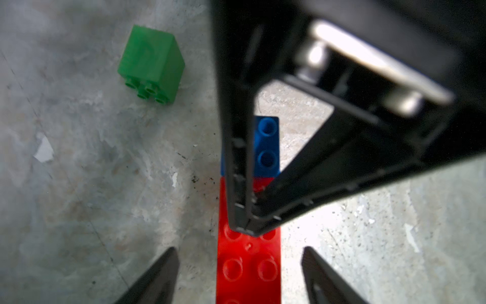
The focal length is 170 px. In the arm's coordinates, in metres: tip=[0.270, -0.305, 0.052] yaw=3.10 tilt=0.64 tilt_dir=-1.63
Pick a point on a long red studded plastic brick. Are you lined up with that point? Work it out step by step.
Long red studded plastic brick: at (248, 268)
Where the gripper would land if it went straight down: (240, 251)
Error right in the picture: about 0.004 m
Error up in the picture: about -0.004 m
Picture right, in the arm's axes = (cos(yaw), sin(yaw)) = (cos(3.10), sin(3.10)) = (-0.999, 0.042)
Picture up, in the arm's axes = (-sin(yaw), cos(yaw)) = (-0.042, -0.999)
Move = error right * picture right + error up * picture up = 0.004 * (-0.999, 0.042) + (-0.004) * (-0.042, -0.999) = (-0.004, 0.004) m
New position = tip + move = (0.270, -0.305) + (-0.004, 0.004) = (0.266, -0.301) m
Distance to move = sqrt((-0.004)^2 + 0.004^2) = 0.006 m
Lined up (within 0.02 m)? 0.006 < 0.02, so yes
